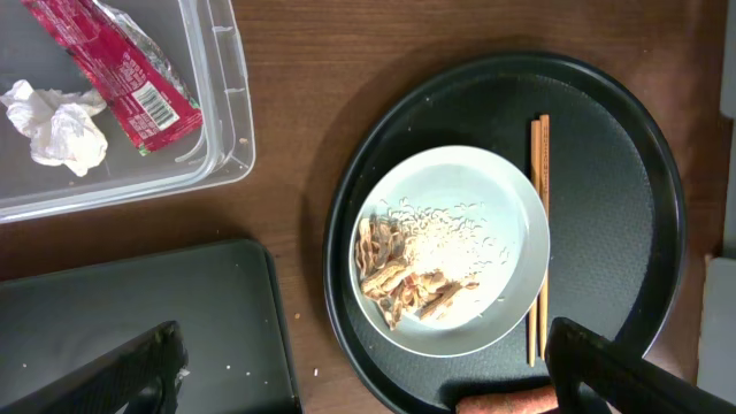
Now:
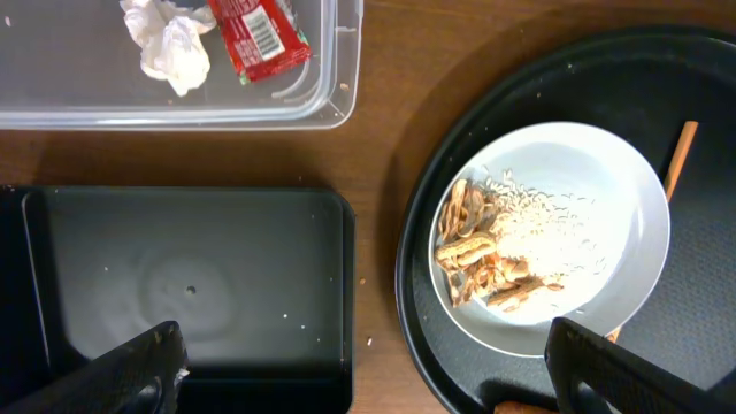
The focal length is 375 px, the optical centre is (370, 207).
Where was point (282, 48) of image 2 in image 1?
[176, 117]
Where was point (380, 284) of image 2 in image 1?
[314, 315]
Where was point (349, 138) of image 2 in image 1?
[257, 186]
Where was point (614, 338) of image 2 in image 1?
[534, 313]
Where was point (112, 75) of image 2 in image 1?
[1, 167]
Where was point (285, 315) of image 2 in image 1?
[229, 367]
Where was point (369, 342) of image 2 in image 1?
[316, 372]
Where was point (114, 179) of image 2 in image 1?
[20, 271]
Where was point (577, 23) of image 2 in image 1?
[436, 56]
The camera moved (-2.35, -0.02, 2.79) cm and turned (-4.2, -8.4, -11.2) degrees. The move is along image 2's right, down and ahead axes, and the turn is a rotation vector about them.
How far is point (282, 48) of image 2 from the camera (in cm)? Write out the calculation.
Match in image 1: (176, 117)
Lens distortion: small
Corrected for the turn = (176, 117) rotated by (4.2, 8.4, 11.2) degrees = (260, 64)
Disparity in x = 260 - 282 = -22 px
Pixels from centre = 260 - 370 = -110 px
Depth = (focal length * move right - pixels from centre * move ahead) / disparity = (375 * (-2.35) - (-110) * 2.79) / (-22) = (-881.25 - (-306.9)) / (-22) = -574.35 / (-22) = 26.1 cm
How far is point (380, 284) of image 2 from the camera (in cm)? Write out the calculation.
Match in image 1: (314, 315)
Lens distortion: small
Corrected for the turn = (314, 315) rotated by (4.2, 8.4, 11.2) degrees = (353, 277)
Disparity in x = 353 - 380 = -27 px
Pixels from centre = 353 - 370 = -17 px
Depth = (focal length * move right - pixels from centre * move ahead) / disparity = (375 * (-2.35) - (-17) * 2.79) / (-27) = (-881.25 - (-47.43)) / (-27) = -833.82 / (-27) = 30.9 cm
